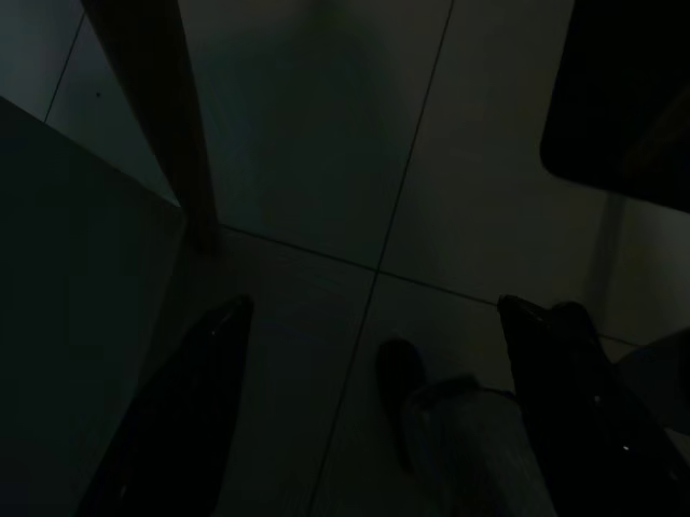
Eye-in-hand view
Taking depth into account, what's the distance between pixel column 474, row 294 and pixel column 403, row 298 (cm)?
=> I'd say 10.6 cm.
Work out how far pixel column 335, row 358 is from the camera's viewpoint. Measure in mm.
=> I'd say 625 mm.
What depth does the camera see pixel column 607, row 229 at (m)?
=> Approximately 0.657 m.
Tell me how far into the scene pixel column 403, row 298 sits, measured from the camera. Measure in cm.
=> I'd estimate 63.9 cm.
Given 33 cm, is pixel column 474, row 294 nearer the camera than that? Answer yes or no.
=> No.
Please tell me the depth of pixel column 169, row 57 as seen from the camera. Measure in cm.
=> The depth is 25.5 cm.
